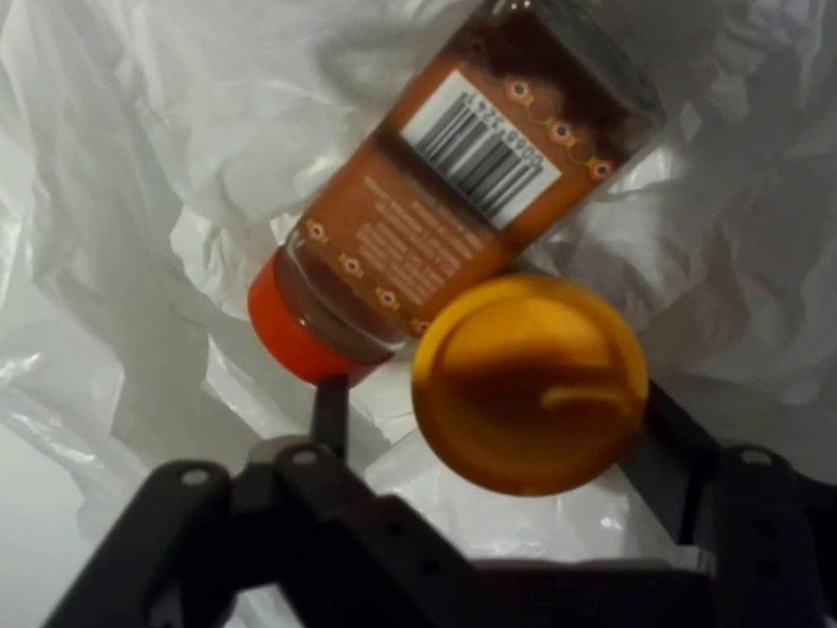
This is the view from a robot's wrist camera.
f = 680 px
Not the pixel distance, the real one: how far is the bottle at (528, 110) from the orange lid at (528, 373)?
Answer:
I'd say 0.054 m.
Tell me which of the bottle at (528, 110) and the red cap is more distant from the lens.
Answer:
The red cap sits farther back.
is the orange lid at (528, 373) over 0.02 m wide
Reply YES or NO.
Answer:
YES
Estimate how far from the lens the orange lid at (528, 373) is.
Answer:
About 0.144 m from the camera.
